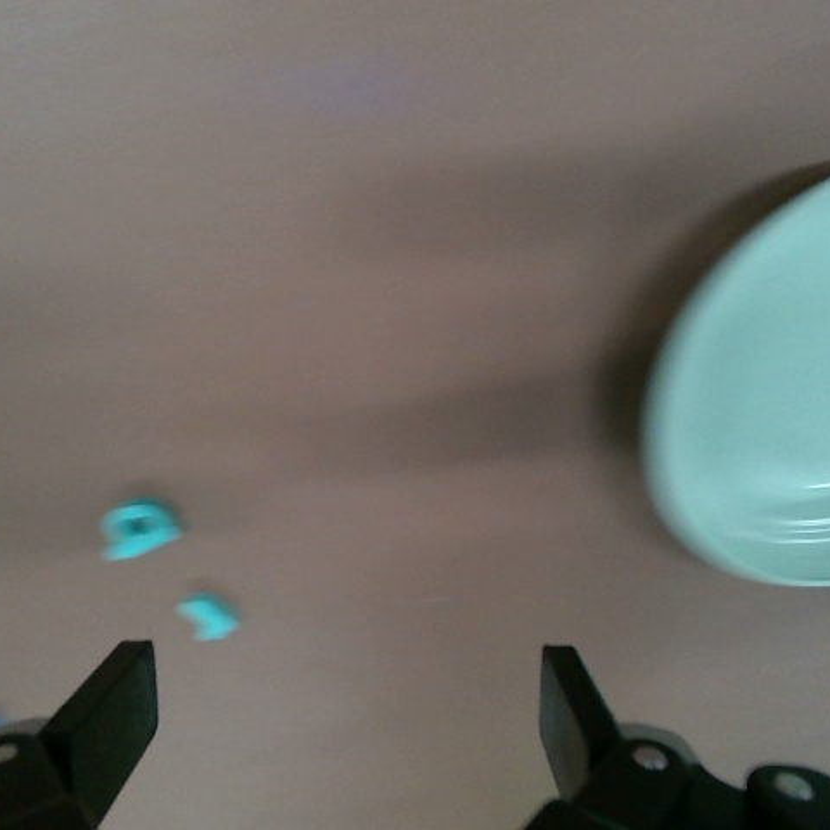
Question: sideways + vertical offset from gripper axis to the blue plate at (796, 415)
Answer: Right by 7.5 inches, then up by 1.8 inches

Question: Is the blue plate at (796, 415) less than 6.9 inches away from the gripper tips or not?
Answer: No

